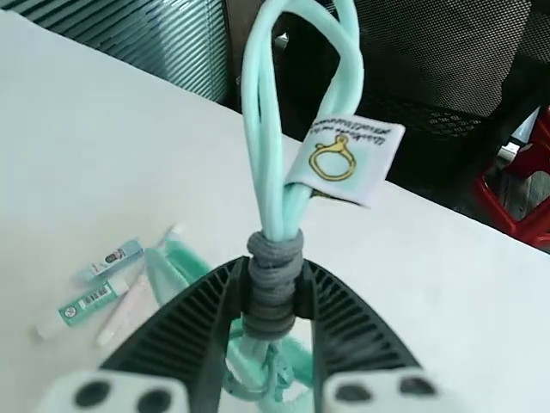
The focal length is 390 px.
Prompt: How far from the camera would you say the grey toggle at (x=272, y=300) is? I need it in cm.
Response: 12.3 cm.

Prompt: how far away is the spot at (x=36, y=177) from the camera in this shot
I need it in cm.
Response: Close to 44.6 cm.

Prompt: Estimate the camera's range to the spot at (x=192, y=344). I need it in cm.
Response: 9.1 cm, roughly.

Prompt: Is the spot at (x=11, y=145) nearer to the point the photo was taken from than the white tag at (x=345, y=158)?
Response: No

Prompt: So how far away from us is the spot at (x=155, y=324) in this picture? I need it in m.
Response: The depth is 0.097 m.

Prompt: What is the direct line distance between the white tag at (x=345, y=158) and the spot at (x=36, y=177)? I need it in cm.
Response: Roughly 44.7 cm in a straight line.

